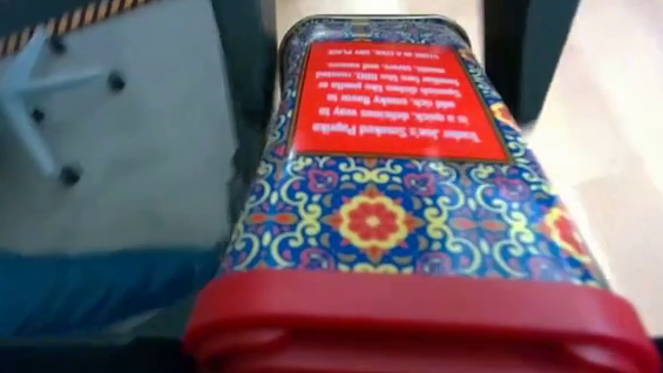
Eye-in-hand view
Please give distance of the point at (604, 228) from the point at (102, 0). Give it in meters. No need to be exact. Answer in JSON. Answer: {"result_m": 1.8}
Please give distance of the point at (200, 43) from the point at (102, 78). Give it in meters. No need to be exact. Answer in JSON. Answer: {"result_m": 0.4}
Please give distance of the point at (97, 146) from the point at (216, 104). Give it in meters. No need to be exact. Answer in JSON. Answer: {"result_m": 0.4}
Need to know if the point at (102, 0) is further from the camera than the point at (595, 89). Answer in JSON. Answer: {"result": true}
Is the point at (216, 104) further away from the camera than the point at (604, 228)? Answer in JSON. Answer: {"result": true}
